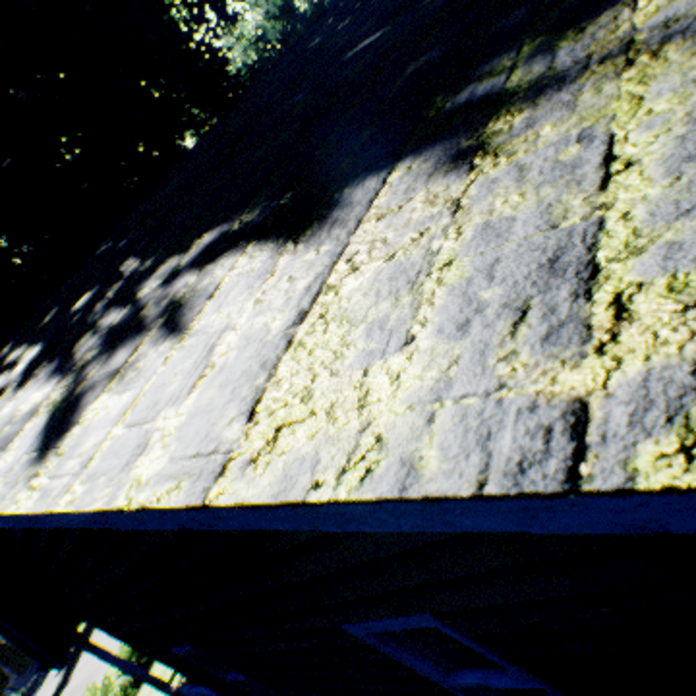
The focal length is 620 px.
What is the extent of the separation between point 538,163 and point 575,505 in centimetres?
72

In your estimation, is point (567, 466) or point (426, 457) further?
point (426, 457)

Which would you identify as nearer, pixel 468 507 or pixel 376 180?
pixel 468 507

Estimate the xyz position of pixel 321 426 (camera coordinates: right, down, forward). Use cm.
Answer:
(-4, 12, 107)

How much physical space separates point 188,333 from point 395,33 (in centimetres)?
240

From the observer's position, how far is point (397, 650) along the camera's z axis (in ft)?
13.6

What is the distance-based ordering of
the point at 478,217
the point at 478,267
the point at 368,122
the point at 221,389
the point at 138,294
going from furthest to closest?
the point at 138,294 > the point at 368,122 > the point at 221,389 > the point at 478,217 > the point at 478,267

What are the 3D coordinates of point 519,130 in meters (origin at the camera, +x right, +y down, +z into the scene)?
(0.39, -0.49, 1.32)

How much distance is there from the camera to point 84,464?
70.7 inches

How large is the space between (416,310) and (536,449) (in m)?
0.44

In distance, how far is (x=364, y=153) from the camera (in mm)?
2052

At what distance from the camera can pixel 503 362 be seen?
0.85m

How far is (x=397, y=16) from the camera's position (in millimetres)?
3839

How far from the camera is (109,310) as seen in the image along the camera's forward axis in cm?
328

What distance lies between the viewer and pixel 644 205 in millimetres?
854

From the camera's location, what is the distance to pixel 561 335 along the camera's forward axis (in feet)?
2.64

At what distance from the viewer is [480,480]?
75 centimetres

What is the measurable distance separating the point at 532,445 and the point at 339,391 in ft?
1.46

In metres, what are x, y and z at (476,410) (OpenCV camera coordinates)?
(0.17, 0.08, 0.83)

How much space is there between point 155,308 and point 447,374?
190 centimetres

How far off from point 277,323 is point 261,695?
8202mm

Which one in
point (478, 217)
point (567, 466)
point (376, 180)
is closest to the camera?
point (567, 466)

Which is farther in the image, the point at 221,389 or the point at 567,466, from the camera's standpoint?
the point at 221,389
